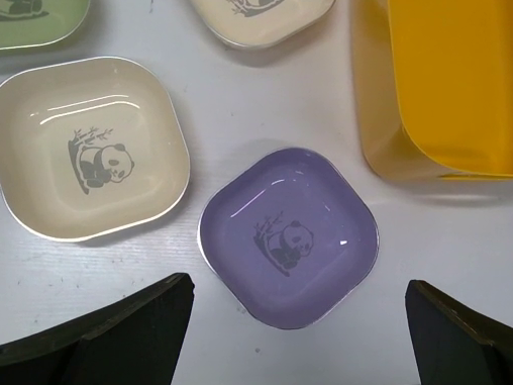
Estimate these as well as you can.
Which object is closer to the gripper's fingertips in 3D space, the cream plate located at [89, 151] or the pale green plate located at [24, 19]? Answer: The cream plate
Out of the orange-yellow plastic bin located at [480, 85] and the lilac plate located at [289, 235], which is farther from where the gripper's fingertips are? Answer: The orange-yellow plastic bin
